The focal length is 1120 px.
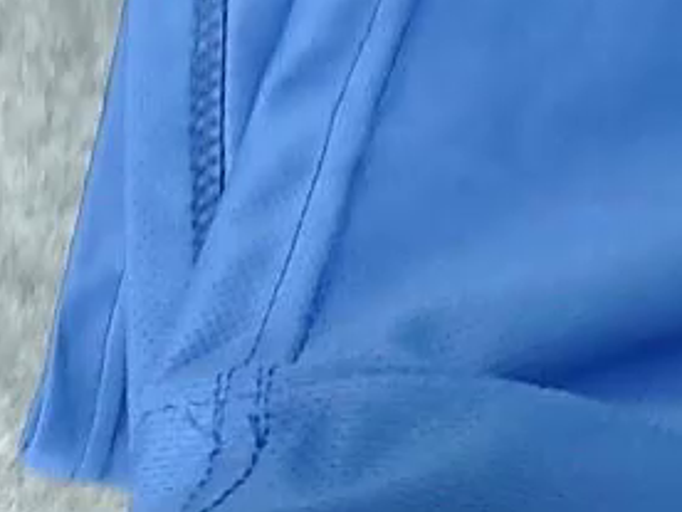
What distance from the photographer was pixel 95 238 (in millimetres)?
212

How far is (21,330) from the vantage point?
221mm

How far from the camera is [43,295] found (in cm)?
21.9

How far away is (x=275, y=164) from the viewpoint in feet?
0.646

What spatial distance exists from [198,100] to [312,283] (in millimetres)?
37

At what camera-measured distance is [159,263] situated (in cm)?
19.6

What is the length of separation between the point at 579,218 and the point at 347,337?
0.046 m

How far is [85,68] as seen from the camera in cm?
20.8

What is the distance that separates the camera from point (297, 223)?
196 mm

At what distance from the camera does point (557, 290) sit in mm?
200

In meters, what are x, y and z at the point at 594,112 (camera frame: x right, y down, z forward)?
(0.044, -0.024, 0.206)

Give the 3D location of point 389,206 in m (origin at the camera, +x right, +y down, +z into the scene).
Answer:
(0.008, -0.009, 0.201)

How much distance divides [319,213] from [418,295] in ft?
0.074

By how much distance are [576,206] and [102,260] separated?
0.087 m

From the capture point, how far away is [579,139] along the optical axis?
0.676ft

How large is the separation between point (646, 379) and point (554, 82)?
0.181 ft

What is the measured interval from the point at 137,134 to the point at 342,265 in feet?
0.139

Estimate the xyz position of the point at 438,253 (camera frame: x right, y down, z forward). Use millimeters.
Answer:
(17, 0, 202)
